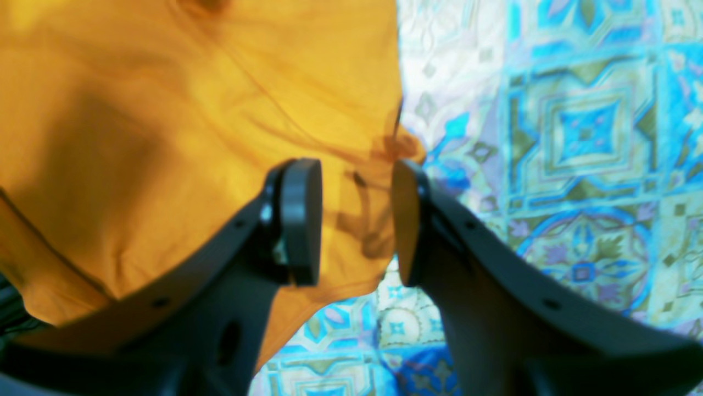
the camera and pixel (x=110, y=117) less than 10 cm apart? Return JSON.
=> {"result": false}
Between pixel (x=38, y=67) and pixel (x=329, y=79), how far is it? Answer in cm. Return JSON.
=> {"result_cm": 20.1}
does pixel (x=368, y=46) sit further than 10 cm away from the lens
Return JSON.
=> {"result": true}
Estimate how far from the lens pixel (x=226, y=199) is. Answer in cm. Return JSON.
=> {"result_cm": 20.6}
